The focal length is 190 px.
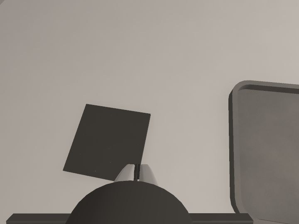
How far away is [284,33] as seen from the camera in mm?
274

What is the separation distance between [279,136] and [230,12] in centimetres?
19.9

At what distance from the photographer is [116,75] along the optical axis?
26.1 centimetres

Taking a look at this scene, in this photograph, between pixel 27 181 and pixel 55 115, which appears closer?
pixel 27 181

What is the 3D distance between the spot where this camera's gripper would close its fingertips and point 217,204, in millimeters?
99

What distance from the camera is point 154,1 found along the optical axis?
0.315 m

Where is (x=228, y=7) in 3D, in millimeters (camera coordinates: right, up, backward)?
(123, 164, -301)

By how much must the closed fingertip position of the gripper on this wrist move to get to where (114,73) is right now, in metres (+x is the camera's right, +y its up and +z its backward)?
(-0.038, 0.096, -0.108)

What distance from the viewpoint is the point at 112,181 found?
207 mm

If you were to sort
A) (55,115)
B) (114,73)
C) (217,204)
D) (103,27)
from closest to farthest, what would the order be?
(217,204), (55,115), (114,73), (103,27)

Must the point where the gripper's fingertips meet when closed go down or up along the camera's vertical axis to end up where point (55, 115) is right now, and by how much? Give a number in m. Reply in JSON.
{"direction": "up", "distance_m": 0.040}

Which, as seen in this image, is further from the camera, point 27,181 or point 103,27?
point 103,27

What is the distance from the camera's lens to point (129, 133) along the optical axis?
8.74 inches

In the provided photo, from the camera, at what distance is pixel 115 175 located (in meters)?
0.204

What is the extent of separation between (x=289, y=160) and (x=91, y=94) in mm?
239

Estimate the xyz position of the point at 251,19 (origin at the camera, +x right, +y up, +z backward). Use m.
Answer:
(0.153, 0.139, -0.288)

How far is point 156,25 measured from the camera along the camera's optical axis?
294 mm

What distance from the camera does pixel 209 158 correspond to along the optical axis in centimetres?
21.1

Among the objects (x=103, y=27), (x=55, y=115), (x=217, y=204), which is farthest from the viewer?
(x=103, y=27)

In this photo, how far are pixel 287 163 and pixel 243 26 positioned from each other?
198 mm

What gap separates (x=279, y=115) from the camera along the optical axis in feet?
0.731

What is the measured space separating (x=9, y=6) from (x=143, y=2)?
0.232 metres

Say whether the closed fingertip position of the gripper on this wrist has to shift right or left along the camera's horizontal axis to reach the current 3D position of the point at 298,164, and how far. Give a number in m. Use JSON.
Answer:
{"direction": "right", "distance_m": 0.164}

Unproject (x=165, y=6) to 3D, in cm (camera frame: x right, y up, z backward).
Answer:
(2.6, 16.9, -30.9)

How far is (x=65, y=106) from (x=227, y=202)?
0.216 metres

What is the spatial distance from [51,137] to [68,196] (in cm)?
7.3

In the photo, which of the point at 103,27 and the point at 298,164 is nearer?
the point at 298,164
